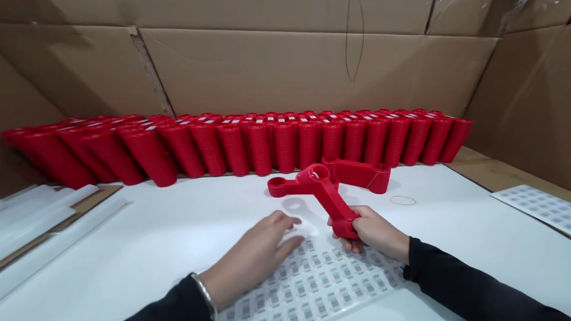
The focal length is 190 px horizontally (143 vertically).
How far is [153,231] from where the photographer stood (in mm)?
397

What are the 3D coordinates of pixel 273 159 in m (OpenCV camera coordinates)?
(-0.028, -0.006, 0.516)

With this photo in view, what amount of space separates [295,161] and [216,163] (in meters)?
0.198

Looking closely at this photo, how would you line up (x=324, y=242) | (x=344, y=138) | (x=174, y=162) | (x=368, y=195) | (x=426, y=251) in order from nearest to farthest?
1. (x=426, y=251)
2. (x=324, y=242)
3. (x=368, y=195)
4. (x=344, y=138)
5. (x=174, y=162)

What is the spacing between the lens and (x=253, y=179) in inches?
20.54

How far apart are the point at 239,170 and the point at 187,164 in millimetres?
122

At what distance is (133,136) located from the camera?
43.6cm

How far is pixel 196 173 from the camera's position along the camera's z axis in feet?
1.774

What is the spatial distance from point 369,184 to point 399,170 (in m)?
0.166

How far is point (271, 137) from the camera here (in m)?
0.477

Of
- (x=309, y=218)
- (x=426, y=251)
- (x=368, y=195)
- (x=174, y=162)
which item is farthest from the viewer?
(x=174, y=162)

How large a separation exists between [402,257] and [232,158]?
1.365ft

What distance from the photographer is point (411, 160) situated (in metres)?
0.508

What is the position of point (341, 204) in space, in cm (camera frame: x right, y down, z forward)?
(8.5, 8.6, 29.0)

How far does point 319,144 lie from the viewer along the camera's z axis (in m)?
0.481

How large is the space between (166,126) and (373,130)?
0.490 meters

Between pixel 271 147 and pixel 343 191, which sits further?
pixel 271 147

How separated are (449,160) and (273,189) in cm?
51.5

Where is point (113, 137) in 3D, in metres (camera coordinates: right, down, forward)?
(-0.370, -0.073, 0.476)

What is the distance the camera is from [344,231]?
276 mm

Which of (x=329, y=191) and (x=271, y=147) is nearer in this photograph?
(x=329, y=191)

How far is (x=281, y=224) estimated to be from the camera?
0.960 feet
